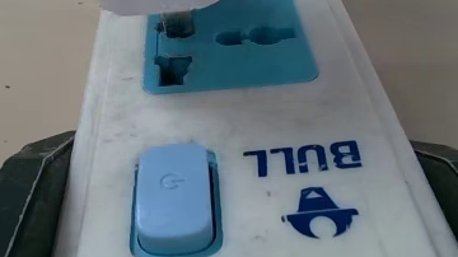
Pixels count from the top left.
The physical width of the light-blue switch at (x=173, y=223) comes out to 10 millimetres.
